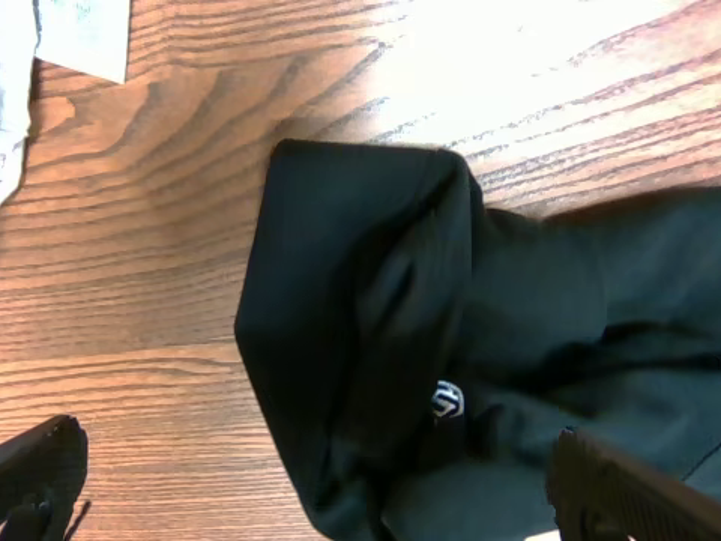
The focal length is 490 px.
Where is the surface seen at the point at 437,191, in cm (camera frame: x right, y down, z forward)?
(3.2, -3.3, 20.6)

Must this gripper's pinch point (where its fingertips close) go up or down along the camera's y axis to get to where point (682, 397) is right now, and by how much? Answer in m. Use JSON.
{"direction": "down", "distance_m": 0.020}

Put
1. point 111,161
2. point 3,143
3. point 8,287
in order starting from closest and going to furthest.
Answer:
point 3,143 < point 111,161 < point 8,287

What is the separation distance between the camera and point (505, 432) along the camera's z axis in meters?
0.219

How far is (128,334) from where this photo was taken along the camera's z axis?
23.4 centimetres

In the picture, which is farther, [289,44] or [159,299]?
[159,299]

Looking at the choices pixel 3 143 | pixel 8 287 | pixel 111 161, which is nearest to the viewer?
pixel 3 143

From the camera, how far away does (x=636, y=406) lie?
8.56 inches

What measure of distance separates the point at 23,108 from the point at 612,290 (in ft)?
0.835

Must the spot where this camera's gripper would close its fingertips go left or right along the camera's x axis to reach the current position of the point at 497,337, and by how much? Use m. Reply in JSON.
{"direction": "right", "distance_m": 0.069}

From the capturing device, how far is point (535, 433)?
218mm

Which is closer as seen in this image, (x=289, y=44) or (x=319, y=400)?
(x=289, y=44)

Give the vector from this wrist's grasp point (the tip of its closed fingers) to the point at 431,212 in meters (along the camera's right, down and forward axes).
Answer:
(0.038, -0.058, 0.111)

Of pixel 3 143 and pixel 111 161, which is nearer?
pixel 3 143

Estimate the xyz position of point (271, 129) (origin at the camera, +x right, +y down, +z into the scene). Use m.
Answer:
(-0.038, -0.059, 0.201)

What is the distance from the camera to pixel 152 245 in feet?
0.716

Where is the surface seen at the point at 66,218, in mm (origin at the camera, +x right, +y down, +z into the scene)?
(-135, -24, 214)

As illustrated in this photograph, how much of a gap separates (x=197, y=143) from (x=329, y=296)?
0.291ft

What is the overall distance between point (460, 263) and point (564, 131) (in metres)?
0.067

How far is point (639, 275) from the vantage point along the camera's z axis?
215 mm

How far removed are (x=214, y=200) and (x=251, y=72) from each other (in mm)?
56

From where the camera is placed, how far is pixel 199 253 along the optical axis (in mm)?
220

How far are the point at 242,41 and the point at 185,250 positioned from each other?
0.093 m

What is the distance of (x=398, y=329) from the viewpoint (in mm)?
215

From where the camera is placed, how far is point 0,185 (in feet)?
0.642

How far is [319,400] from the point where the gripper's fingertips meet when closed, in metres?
0.142

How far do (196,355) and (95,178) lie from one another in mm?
96
